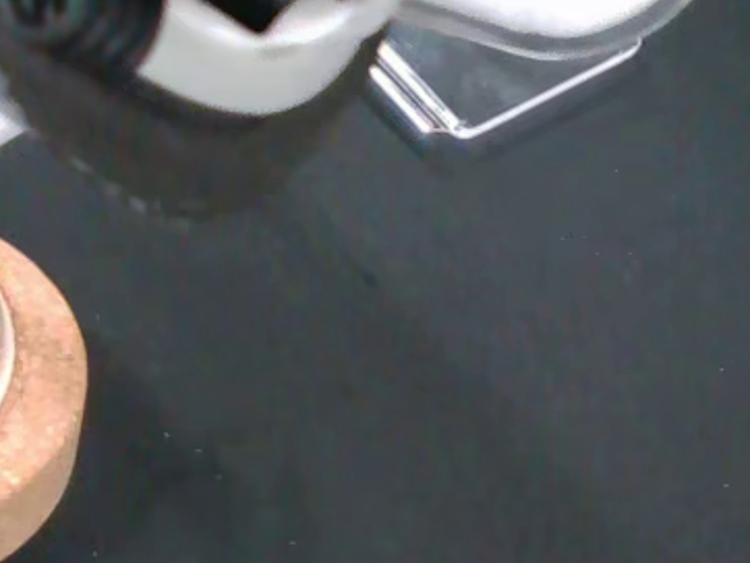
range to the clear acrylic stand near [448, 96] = 37.7 cm
